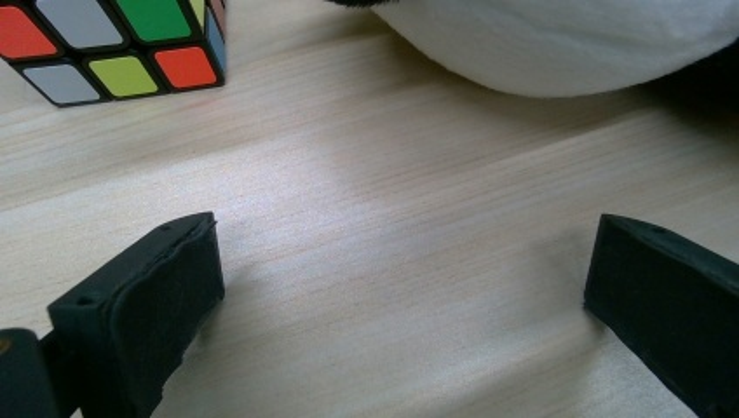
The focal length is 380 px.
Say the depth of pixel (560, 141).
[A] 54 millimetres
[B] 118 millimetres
[B]
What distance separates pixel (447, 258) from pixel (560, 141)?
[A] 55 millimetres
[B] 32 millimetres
[A]
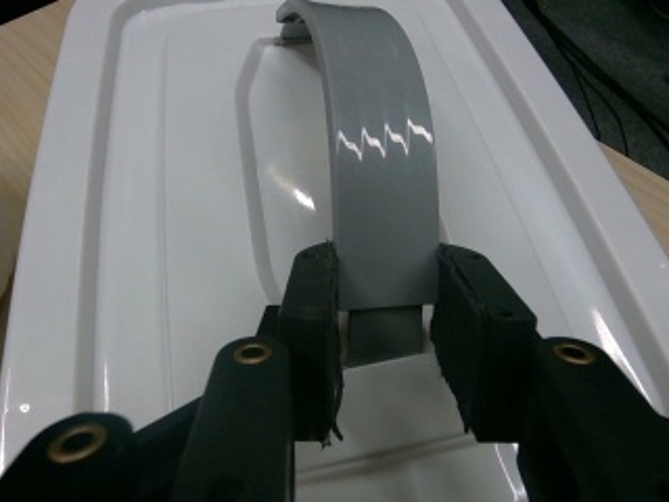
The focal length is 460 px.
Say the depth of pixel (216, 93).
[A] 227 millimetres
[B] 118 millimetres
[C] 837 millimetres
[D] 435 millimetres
[A]
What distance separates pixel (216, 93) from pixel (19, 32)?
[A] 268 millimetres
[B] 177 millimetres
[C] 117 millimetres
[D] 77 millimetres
[A]
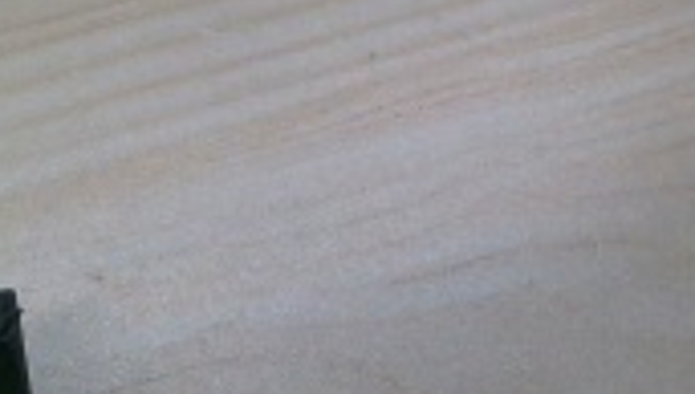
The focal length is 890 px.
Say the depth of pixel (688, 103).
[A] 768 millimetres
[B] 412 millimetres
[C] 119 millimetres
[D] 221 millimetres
[C]
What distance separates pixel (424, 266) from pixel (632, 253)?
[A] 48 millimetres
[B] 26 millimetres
[B]
